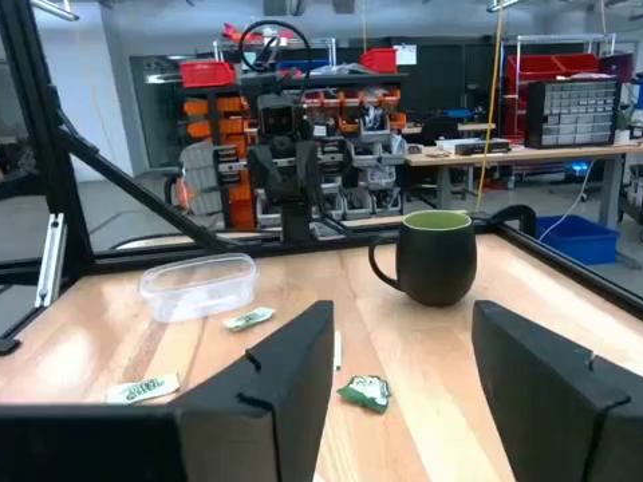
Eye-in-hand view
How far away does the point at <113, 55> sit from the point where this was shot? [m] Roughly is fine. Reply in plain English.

Measured from the camera, the point at <113, 55> is 4.81 m away.

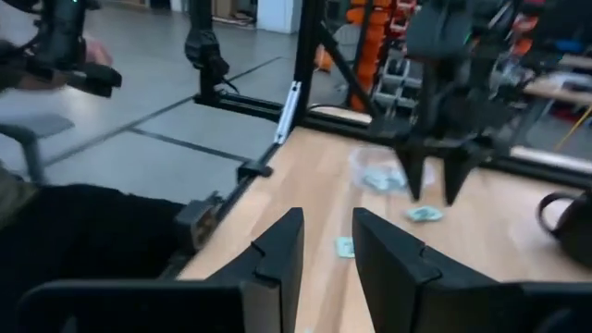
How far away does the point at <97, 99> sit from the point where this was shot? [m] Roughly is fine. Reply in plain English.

Measured from the camera, the point at <97, 99> is 2.64 m away.

